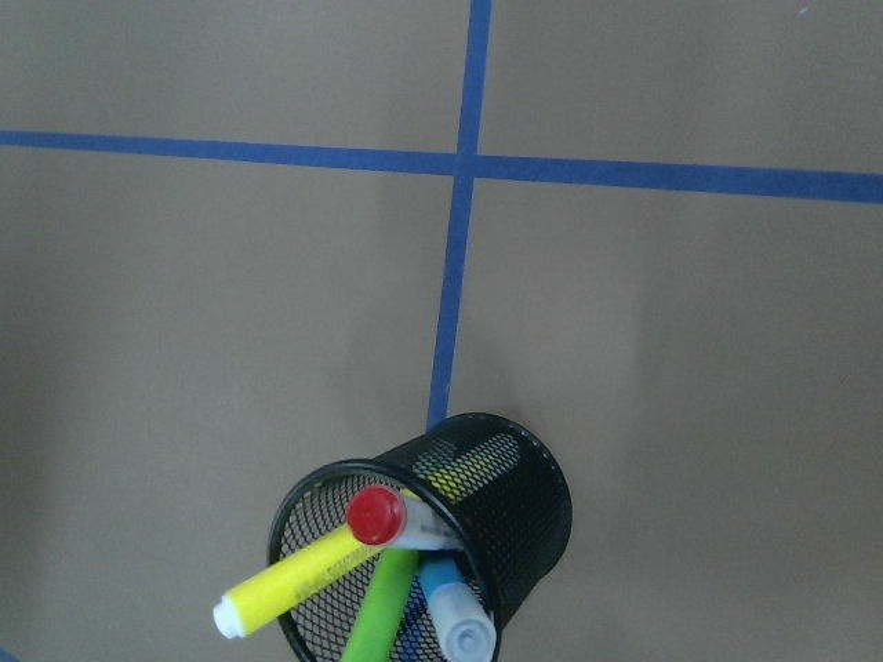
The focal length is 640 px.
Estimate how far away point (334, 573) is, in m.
0.230
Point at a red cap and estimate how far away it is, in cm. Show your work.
Pixel: (375, 510)
Edge pixels: (346, 515), (404, 515)
Size in the image = 404 - 346 = 58 px
Real size: about 1.6 cm
Depth = focal length * real size / size in the image = 640 * 1.6 / 58 = 17.7 cm
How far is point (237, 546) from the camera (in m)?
0.371
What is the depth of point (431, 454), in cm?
24.2
